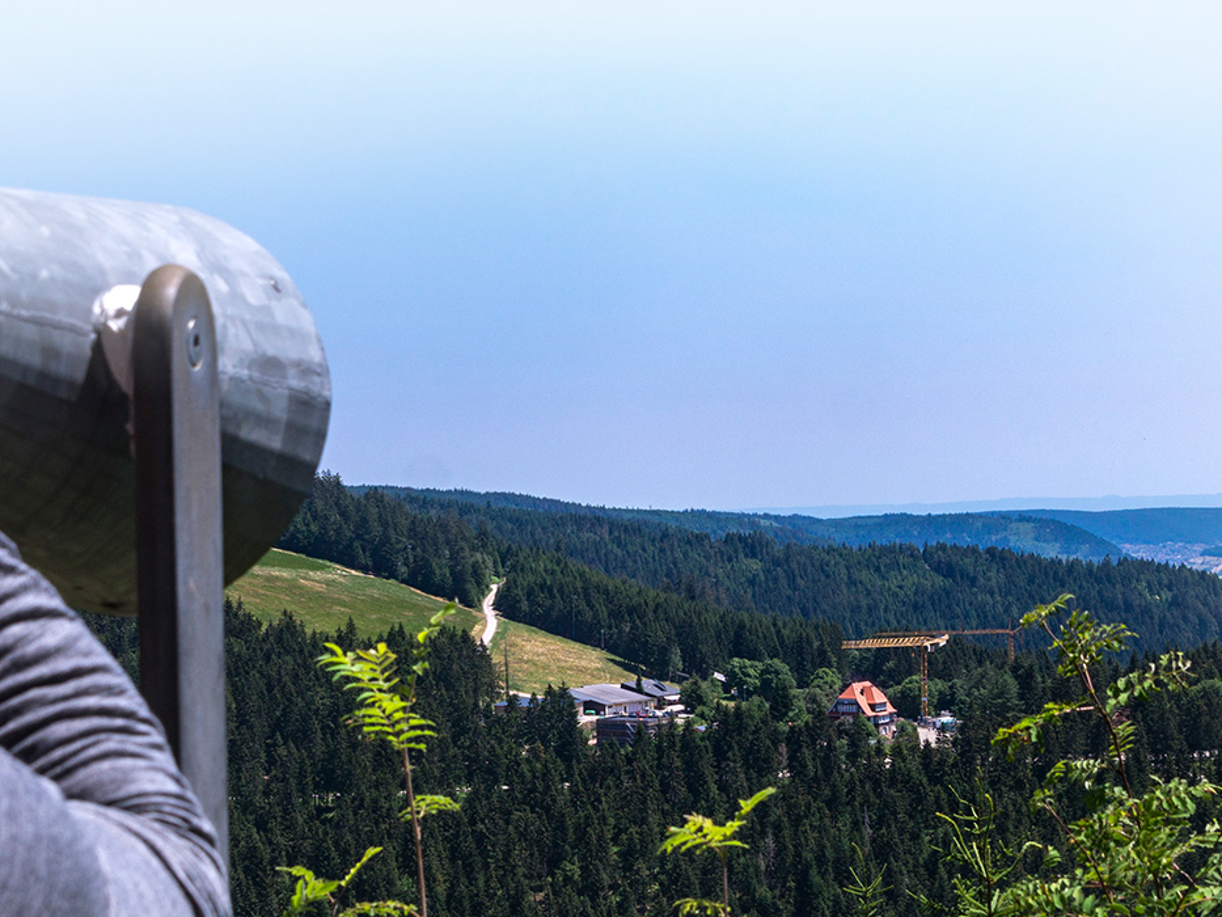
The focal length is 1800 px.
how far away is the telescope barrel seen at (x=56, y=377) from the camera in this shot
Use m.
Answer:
1.121 m.
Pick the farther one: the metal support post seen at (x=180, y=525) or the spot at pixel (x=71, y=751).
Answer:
The metal support post seen at (x=180, y=525).
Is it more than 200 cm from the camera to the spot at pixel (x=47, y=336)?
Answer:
No.
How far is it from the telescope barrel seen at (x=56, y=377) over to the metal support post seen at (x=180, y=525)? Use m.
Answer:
0.120 m.
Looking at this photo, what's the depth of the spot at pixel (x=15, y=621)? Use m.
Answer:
0.811 m.
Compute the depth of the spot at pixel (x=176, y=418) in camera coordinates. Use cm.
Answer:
111.5 cm.
